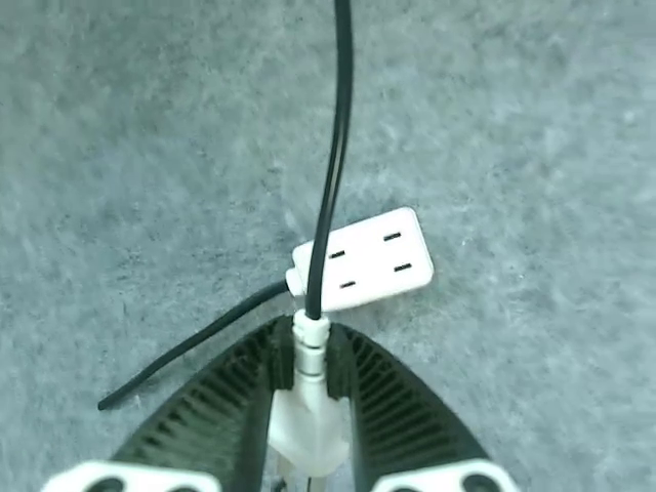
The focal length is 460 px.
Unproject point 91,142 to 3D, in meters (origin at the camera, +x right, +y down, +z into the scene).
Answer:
(-0.116, -0.048, 0.216)

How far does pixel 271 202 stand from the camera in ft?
0.647

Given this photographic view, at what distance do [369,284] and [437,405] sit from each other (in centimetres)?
7.8

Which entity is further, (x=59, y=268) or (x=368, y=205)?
(x=59, y=268)

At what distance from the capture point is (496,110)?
171 mm

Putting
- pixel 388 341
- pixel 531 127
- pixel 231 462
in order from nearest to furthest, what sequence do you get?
pixel 231 462, pixel 531 127, pixel 388 341

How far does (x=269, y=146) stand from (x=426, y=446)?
14.2 centimetres

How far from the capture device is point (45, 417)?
246mm

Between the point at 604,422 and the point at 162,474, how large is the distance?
6.57 inches

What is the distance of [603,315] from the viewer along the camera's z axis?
0.171 m

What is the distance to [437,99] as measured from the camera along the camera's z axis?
0.575 ft

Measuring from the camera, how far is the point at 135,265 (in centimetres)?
21.9

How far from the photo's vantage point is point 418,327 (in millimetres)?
189

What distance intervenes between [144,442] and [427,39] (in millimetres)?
159

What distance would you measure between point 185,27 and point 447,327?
16.7 cm

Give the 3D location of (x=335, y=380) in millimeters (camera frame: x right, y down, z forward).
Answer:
(-1, 33, 114)

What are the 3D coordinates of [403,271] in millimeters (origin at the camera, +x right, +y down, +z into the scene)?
(23, 9, 168)

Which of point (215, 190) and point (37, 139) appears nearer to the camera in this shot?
point (215, 190)

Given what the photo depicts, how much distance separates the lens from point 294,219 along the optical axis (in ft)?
0.642

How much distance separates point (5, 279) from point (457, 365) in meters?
0.229

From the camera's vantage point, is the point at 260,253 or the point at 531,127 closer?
the point at 531,127

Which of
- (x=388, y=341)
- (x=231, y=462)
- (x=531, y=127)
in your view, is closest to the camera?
(x=231, y=462)

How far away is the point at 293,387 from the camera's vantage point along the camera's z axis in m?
0.120
